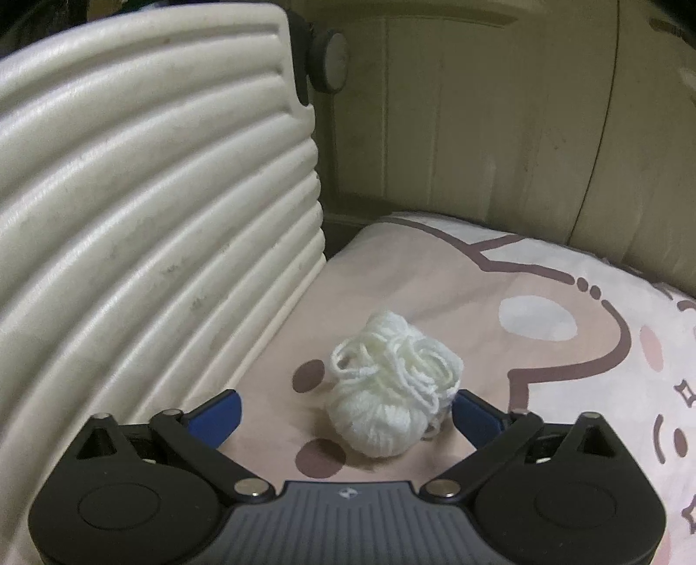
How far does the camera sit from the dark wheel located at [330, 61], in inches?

roughly 6.6 inches

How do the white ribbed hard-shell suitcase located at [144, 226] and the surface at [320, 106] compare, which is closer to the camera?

the white ribbed hard-shell suitcase located at [144, 226]

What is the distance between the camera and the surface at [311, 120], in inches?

roughly 7.1 inches

